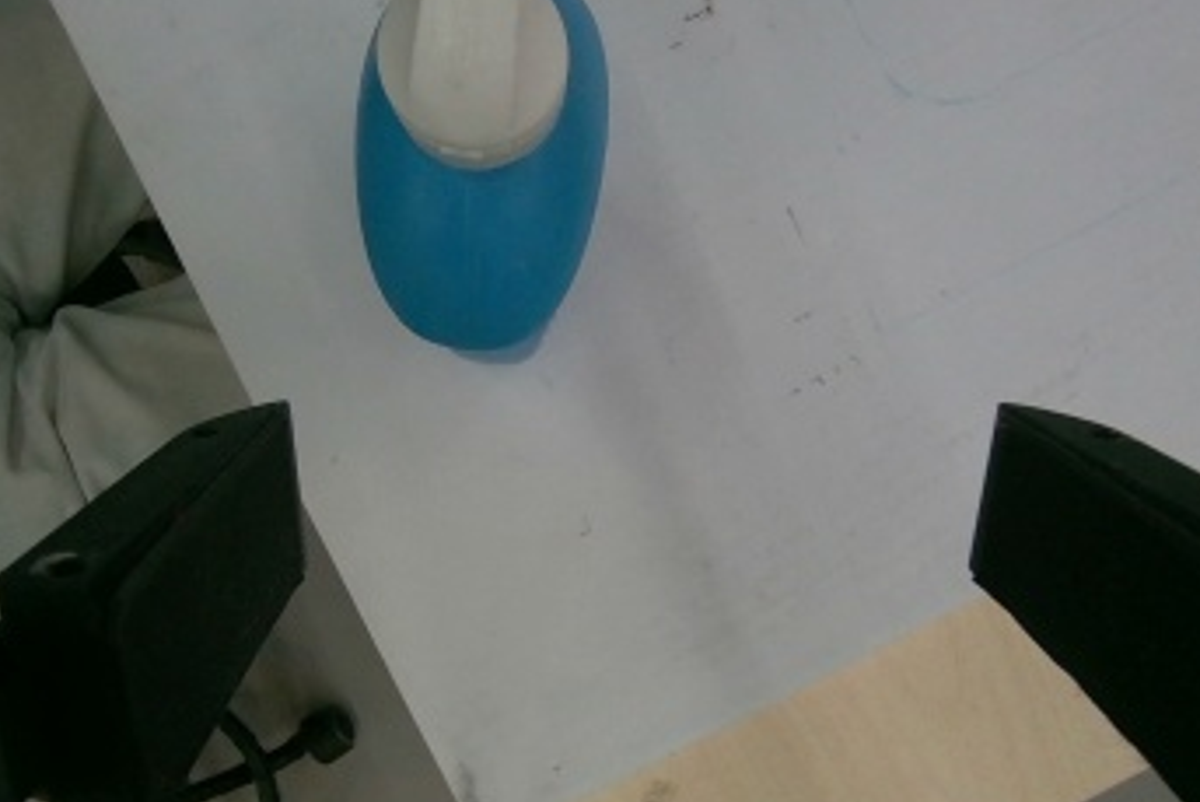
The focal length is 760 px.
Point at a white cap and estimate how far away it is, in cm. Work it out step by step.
Pixel: (470, 36)
Opposite edges: (379, 70), (565, 70)
Size in pixels = 565 - 379 = 186 px
Actual size: about 3.2 cm
Distance = focal length * actual size / size in pixels = 760 * 3.2 / 186 = 13.1 cm
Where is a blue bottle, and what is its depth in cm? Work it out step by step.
Pixel: (477, 208)
Opposite edges: (358, 161), (603, 161)
Size in pixels = 603 - 358 = 245 px
Actual size: about 5.1 cm
Distance = focal length * actual size / size in pixels = 760 * 5.1 / 245 = 15.8 cm
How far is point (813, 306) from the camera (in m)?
0.322
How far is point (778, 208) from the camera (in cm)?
32.0
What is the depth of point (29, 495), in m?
0.398
